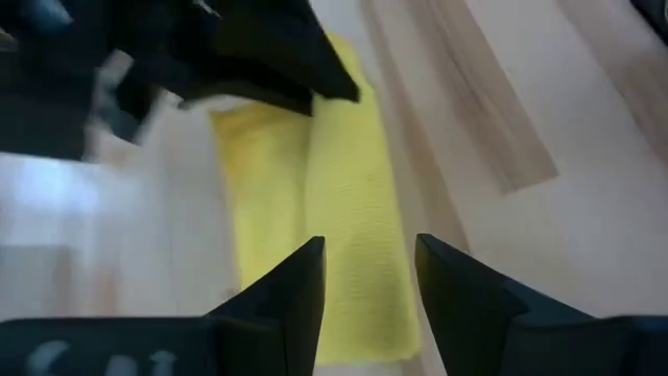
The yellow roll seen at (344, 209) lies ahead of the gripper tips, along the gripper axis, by 4cm.
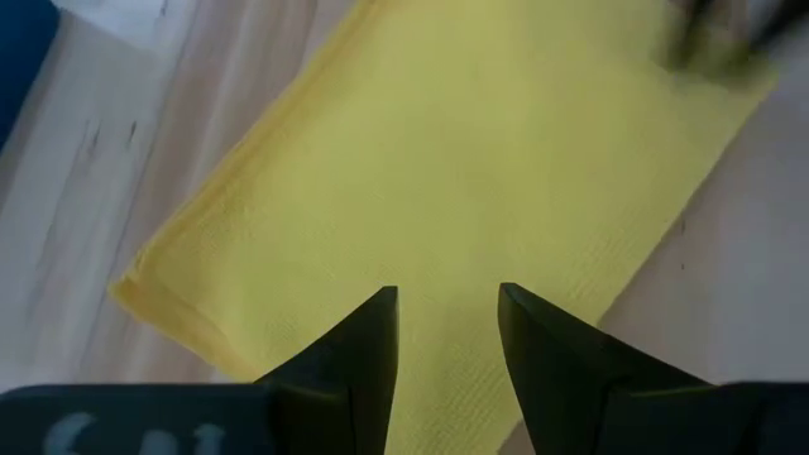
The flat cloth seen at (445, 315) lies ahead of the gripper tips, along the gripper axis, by 3cm.
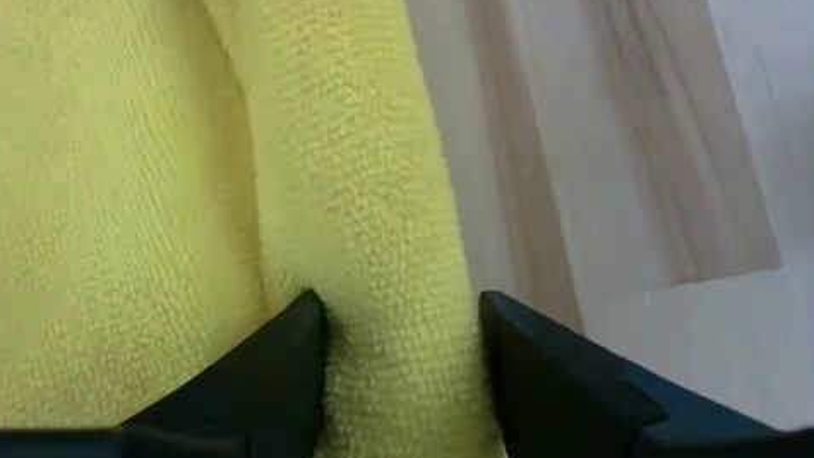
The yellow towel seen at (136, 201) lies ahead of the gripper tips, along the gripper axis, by 2cm.
